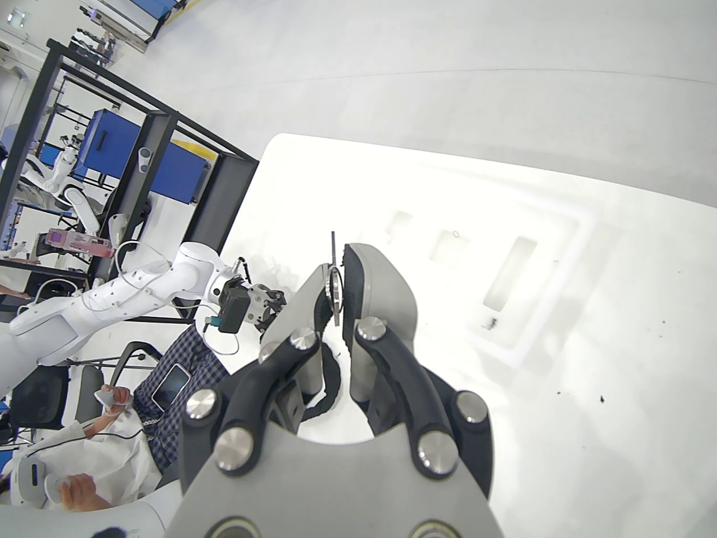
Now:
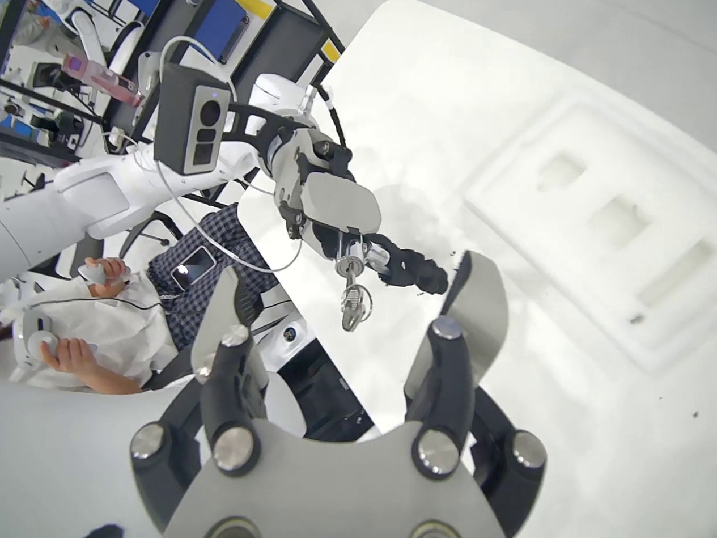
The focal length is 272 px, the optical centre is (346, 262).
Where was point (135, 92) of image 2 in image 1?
[110, 246]
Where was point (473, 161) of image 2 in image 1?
[349, 235]
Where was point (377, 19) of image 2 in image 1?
[269, 153]
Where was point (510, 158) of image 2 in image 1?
[365, 226]
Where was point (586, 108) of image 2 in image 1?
[405, 173]
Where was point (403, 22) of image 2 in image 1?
[285, 151]
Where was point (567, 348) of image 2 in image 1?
[460, 369]
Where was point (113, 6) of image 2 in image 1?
[101, 176]
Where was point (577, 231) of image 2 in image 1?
[425, 266]
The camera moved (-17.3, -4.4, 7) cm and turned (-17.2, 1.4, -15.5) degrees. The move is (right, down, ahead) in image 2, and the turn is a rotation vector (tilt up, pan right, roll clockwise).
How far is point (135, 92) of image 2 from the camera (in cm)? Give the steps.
Same point in image 1: (110, 246)
Lens distortion: too large to triangulate
Estimated depth ≈ 83.0 cm
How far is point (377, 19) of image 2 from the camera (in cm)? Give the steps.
Same point in image 1: (269, 153)
Lens distortion: too large to triangulate
Estimated depth ≈ 51.8 cm
